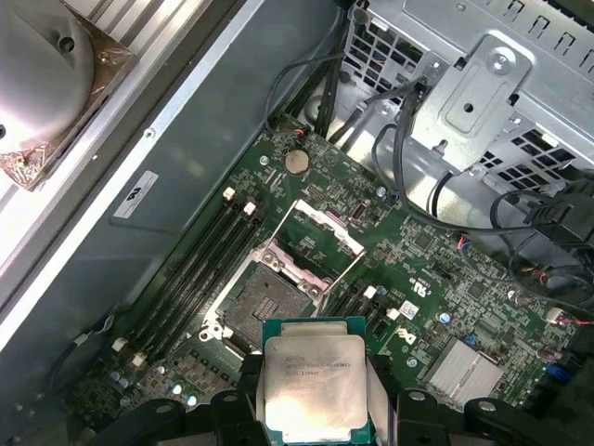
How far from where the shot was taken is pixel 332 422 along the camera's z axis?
0.500 feet

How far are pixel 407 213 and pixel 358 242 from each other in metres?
0.047

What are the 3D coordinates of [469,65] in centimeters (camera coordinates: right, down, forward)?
(10.9, -10.1, 22.8)

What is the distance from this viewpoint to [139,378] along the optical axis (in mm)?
300

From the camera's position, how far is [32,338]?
0.203 metres

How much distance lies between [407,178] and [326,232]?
0.088 meters

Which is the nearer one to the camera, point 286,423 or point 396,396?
point 396,396

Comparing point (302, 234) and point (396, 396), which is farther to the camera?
point (302, 234)

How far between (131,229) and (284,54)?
0.507 feet

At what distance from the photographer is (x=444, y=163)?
0.761 ft

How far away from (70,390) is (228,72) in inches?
10.99

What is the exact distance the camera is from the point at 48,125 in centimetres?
31.6

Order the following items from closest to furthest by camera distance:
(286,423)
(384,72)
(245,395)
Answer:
(245,395)
(286,423)
(384,72)

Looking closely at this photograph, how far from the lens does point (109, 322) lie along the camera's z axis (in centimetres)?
28.6

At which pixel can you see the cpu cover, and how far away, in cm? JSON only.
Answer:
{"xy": [320, 237], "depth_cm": 30.5}

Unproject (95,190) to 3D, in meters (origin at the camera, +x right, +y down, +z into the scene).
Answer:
(-0.087, -0.016, 0.159)

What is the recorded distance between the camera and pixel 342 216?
306 mm

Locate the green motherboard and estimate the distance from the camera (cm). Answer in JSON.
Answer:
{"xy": [436, 280], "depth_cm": 30.1}

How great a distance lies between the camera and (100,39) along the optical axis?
1.090 ft
